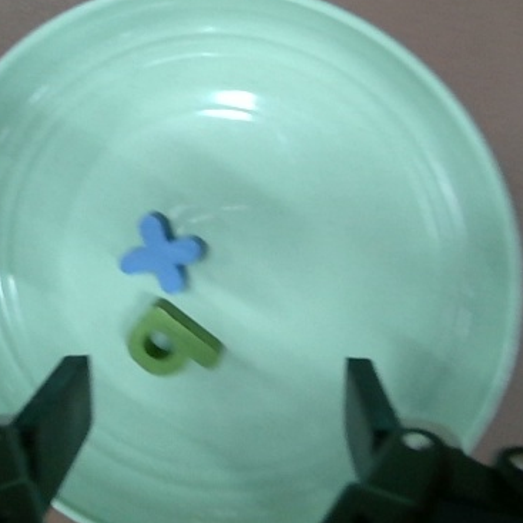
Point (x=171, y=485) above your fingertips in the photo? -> no
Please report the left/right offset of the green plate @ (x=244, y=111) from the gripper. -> 0.8 centimeters to the right
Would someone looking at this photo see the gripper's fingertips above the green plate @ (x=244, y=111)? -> no
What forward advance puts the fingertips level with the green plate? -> 3.4 centimeters
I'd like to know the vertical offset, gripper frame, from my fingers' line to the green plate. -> 8.6 centimeters up
